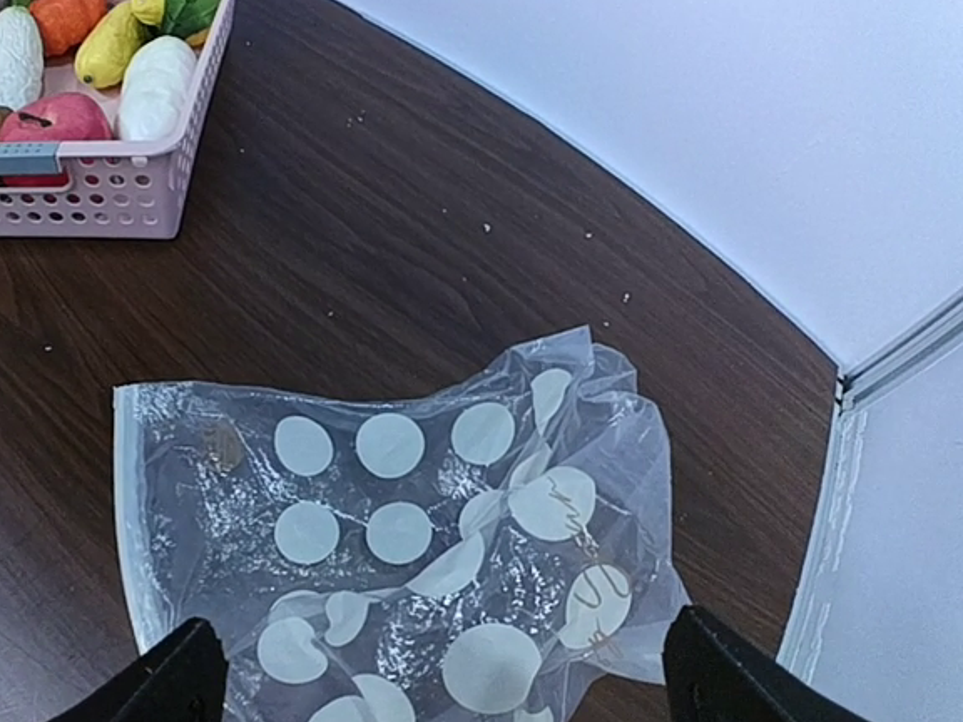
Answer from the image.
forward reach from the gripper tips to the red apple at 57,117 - 0.219 m
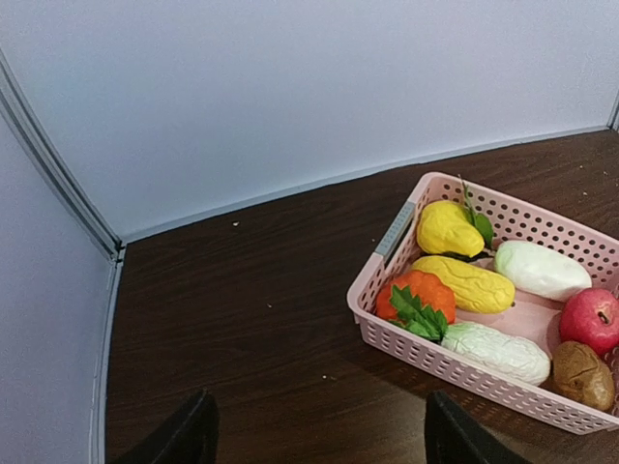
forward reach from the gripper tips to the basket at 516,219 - 0.253 m
